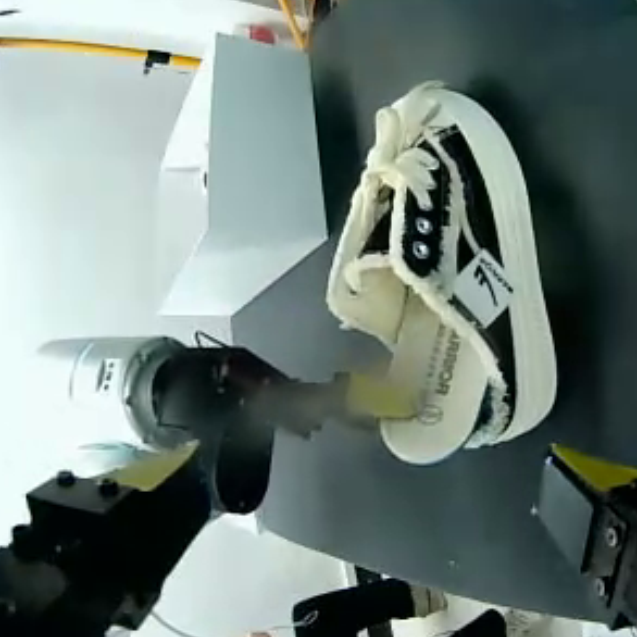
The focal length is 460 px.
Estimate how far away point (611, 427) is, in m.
0.237
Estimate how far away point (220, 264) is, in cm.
53.1
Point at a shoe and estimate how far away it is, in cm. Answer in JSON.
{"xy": [444, 290], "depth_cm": 24.2}
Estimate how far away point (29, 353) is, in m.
1.239
